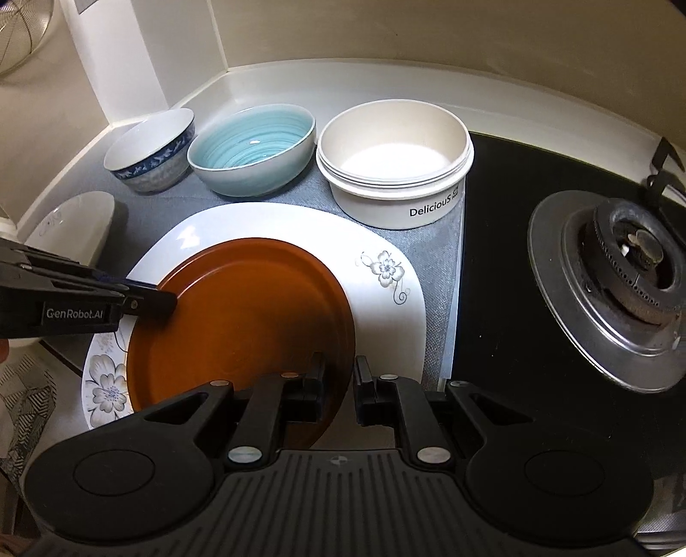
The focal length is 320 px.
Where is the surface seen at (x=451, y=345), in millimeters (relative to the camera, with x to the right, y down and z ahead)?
(68, 36, 186)

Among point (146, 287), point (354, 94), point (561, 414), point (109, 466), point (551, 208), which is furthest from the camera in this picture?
point (354, 94)

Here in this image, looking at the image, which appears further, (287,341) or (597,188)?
(597,188)

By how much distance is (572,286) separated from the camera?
196mm

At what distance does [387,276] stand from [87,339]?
0.257m

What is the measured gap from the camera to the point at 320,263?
0.183m

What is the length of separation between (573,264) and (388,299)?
0.510 feet

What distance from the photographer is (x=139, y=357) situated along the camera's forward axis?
18.3 centimetres

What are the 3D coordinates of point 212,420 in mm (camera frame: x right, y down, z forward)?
(-31, 33, 70)

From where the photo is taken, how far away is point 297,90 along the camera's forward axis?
42.1 cm

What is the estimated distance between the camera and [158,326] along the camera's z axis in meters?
0.194

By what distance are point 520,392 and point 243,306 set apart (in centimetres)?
17.7

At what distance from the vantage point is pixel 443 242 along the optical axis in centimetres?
22.9

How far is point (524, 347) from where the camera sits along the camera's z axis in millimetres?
181

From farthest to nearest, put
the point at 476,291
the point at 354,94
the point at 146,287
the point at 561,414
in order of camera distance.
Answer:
the point at 354,94 > the point at 476,291 > the point at 146,287 > the point at 561,414

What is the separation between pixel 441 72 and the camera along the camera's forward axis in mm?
341

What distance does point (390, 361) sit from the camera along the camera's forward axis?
0.167m

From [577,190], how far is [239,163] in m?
0.361

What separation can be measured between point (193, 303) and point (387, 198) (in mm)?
147

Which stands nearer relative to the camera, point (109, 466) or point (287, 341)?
point (109, 466)

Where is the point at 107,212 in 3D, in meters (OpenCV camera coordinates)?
(-0.241, -0.077, 0.265)

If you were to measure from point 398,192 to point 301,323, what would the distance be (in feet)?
0.358
